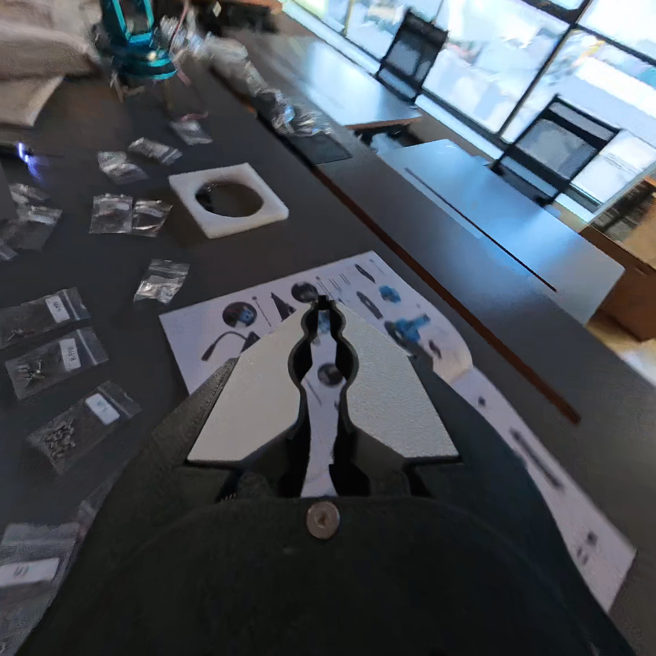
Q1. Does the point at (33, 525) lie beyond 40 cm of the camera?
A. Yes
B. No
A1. B.

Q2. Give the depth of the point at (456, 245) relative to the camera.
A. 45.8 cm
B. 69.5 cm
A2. A.

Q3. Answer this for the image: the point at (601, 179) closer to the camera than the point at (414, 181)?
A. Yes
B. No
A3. B.

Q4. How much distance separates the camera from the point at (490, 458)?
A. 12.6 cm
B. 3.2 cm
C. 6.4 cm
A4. C.

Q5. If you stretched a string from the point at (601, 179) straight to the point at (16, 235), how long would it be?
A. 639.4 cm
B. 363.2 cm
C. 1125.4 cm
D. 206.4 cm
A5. B.

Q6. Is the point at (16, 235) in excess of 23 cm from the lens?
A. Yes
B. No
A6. A.

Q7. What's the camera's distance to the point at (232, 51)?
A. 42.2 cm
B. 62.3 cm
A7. B.

